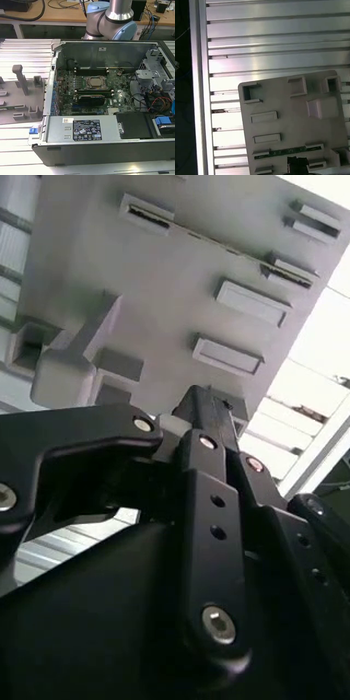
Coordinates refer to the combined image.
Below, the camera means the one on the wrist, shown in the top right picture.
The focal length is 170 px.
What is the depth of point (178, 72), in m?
1.156
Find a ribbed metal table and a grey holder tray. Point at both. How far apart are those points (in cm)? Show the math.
Ribbed metal table: pixel (279, 33), depth ≈ 37.6 cm
Grey holder tray: pixel (291, 123), depth ≈ 36.0 cm
Offset across the image ≈ 20.0 cm
Depth offset = 37.6 - 36.0 = 1.6 cm
Distance = √(offset across the image² + depth offset²) = √(20.0² + 1.6²) = 20.1 cm
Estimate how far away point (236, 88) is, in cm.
37.0
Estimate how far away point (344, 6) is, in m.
0.379
